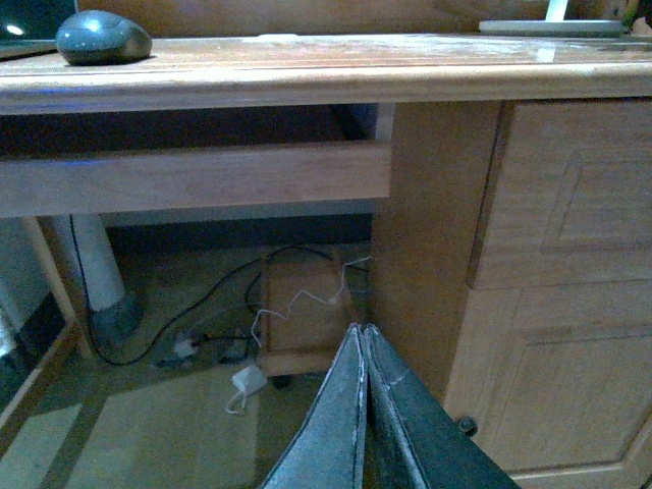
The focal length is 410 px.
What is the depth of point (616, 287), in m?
0.459
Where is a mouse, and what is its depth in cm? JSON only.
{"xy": [103, 38], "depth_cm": 33.3}
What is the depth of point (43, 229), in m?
1.022
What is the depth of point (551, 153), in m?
0.362
